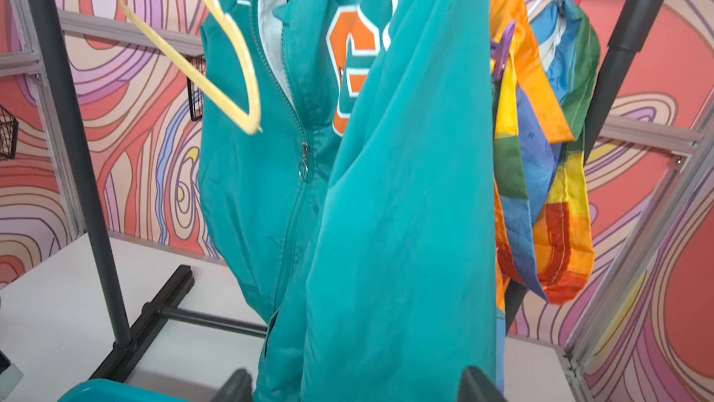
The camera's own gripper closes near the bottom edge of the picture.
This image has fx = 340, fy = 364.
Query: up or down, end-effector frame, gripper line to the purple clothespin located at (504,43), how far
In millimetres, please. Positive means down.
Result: -68
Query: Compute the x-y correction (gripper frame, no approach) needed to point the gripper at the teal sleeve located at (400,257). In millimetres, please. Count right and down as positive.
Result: +26, +36
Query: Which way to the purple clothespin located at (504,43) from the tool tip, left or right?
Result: right
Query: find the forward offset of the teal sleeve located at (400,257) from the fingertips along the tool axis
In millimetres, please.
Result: 104
